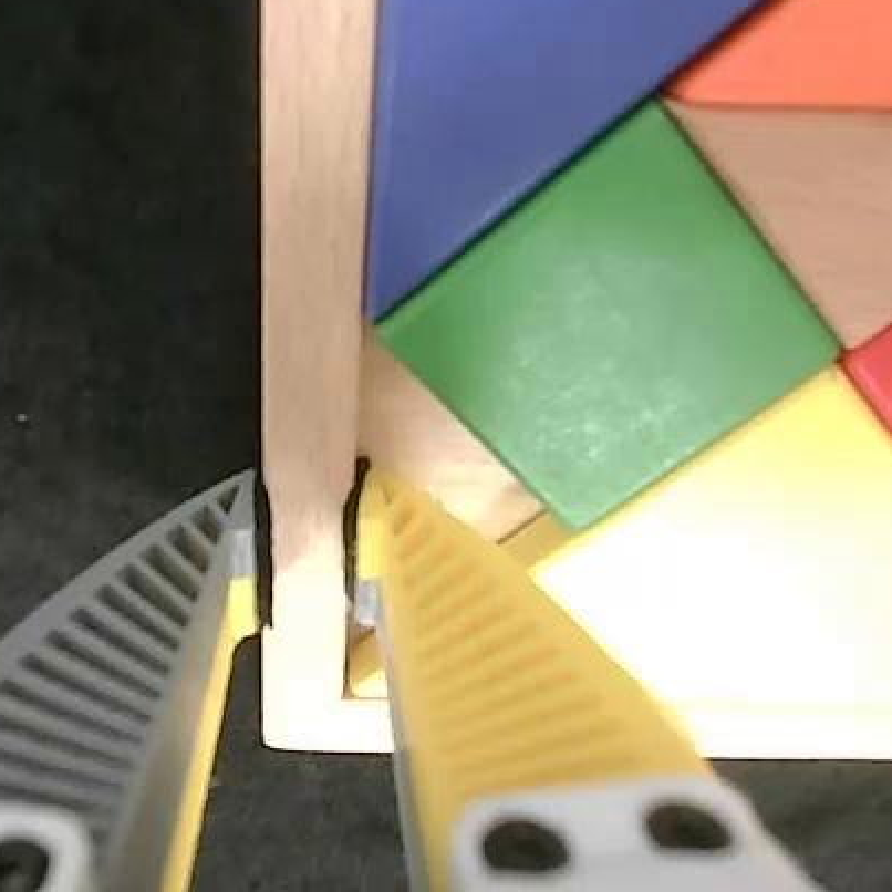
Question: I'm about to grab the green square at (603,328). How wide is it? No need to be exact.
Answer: approx. 3 cm

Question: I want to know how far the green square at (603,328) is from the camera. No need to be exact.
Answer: approx. 10 cm

